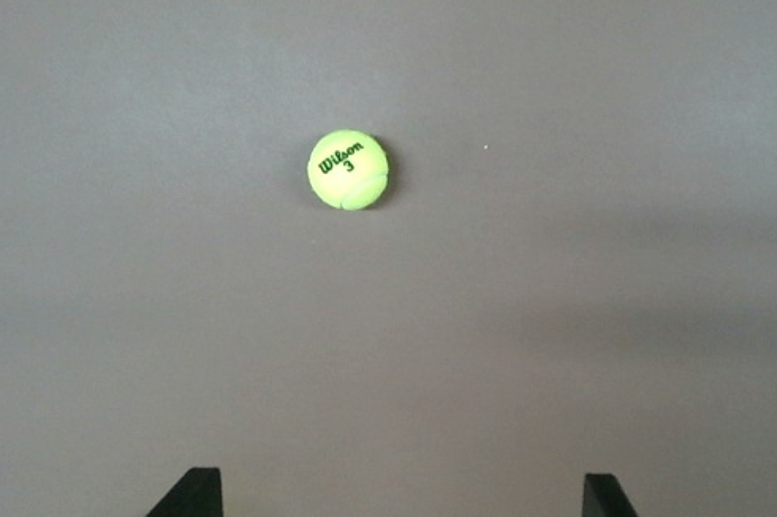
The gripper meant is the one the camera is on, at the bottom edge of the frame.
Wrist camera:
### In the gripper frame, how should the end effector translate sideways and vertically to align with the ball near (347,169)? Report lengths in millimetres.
69 to the left; 119 up

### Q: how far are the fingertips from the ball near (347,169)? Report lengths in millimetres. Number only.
384

